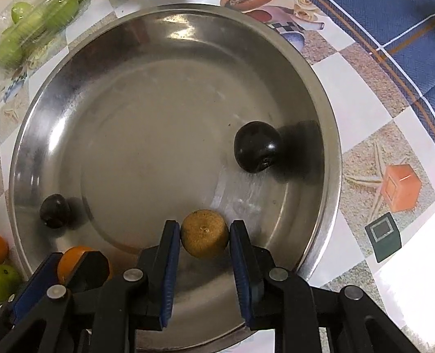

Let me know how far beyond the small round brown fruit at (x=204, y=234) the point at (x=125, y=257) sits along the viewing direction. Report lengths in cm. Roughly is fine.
3

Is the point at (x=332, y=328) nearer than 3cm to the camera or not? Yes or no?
no

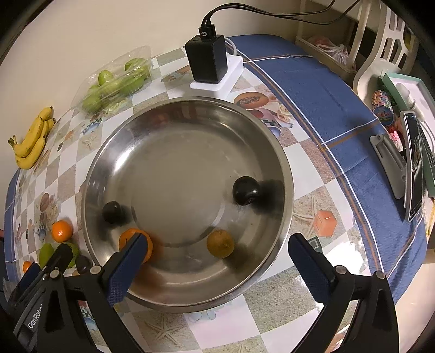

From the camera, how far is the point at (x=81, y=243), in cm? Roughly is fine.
17

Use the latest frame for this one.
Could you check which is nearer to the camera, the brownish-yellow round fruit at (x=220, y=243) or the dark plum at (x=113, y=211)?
brownish-yellow round fruit

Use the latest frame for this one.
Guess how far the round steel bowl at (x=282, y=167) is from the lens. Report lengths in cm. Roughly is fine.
14

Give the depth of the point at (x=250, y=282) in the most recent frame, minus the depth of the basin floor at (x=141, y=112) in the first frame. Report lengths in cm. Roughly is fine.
-6

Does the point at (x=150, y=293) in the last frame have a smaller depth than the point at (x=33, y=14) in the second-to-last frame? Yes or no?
yes

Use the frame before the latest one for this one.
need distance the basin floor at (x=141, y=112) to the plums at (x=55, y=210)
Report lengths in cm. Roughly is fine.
10

